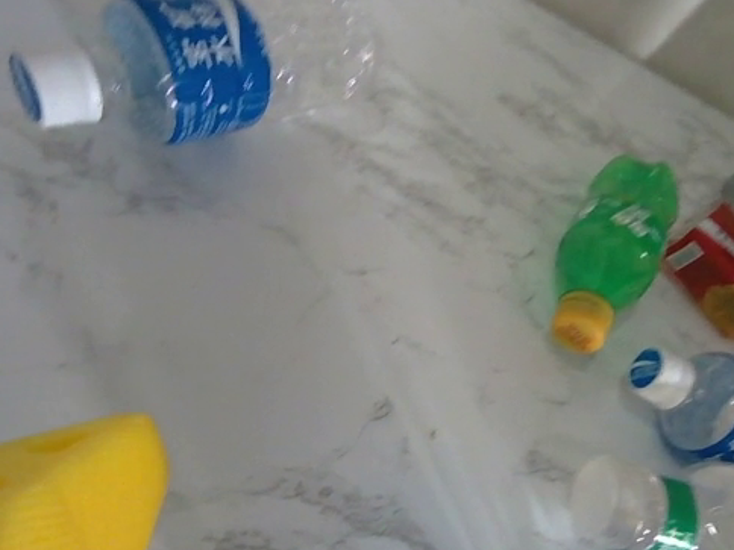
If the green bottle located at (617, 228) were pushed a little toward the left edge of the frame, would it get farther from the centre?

No.

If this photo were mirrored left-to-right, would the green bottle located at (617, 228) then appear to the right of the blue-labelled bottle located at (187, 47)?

No.

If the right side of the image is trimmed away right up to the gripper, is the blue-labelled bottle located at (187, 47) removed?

No.

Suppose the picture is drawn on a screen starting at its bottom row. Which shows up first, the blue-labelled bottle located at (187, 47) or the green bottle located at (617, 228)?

The green bottle.

